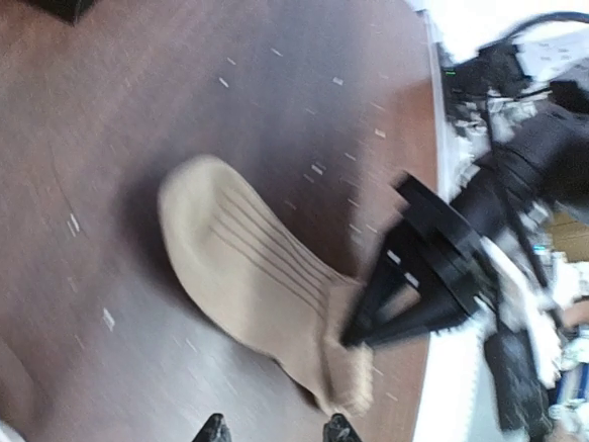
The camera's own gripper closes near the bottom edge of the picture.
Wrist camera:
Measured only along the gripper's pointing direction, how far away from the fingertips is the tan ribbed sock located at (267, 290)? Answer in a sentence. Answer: That'd be 4.3 inches.
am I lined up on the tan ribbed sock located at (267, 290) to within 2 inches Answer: yep
